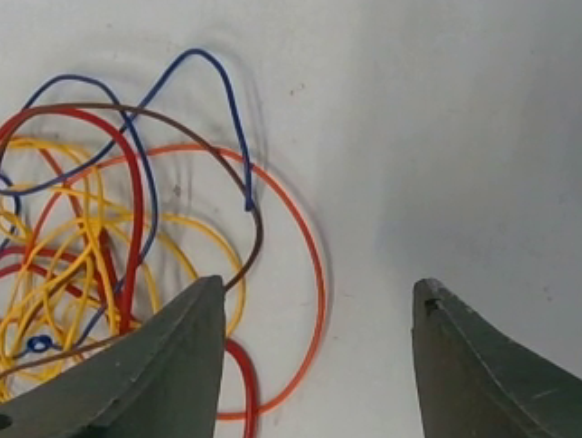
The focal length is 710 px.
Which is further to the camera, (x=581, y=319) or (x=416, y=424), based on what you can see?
(x=416, y=424)

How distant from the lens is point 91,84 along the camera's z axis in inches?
10.53

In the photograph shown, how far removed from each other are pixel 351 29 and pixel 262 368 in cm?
10.8

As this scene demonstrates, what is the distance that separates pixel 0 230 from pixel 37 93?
0.07 meters

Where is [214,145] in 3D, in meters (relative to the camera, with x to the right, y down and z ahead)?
(-0.025, -0.024, 0.231)

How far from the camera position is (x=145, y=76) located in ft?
0.82

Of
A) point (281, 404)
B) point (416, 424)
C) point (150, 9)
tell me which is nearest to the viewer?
point (416, 424)

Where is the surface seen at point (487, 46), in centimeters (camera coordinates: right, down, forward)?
(4.9, -4.3, 17.3)

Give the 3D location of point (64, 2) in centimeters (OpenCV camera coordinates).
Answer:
(-8.7, -8.3, 27.4)

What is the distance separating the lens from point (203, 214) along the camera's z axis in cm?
23.7

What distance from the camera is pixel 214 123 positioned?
0.23m

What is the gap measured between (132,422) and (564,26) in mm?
133

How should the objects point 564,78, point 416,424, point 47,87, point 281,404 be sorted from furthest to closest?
point 47,87 > point 281,404 > point 416,424 > point 564,78

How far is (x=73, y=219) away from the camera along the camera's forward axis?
0.27m

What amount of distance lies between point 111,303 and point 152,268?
0.03 metres

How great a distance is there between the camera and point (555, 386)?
8.7 cm

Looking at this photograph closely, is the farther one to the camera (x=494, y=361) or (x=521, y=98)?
(x=521, y=98)

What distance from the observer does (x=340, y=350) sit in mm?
208

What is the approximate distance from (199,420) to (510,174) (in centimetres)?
9.8

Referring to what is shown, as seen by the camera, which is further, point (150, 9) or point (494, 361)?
point (150, 9)

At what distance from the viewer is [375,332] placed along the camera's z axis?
20.0 centimetres

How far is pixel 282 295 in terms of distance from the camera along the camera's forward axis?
21.9cm

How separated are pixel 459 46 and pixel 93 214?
151 mm
